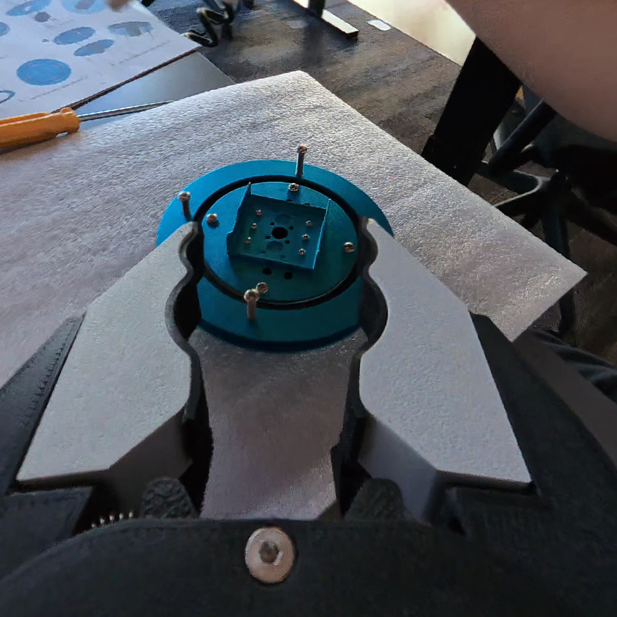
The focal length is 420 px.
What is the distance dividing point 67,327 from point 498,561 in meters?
0.09

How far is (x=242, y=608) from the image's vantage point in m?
0.05

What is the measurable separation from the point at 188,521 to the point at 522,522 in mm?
44

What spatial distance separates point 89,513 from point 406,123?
170.5 cm

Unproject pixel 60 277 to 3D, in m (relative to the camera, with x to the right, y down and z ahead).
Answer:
(-0.129, -0.018, 0.210)

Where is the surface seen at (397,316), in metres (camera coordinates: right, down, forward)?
(0.019, 0.001, 0.094)

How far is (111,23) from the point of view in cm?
35.4

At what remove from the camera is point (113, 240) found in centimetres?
22.6

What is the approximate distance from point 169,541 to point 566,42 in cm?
30.4

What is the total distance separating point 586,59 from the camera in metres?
0.23

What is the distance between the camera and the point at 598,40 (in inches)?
8.96

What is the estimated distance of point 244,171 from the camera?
0.23m

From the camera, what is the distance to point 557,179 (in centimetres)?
105.6

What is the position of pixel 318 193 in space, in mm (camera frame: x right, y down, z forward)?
(5, -66, 227)

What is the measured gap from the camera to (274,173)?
23.2cm

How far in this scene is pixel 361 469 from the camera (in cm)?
18.1
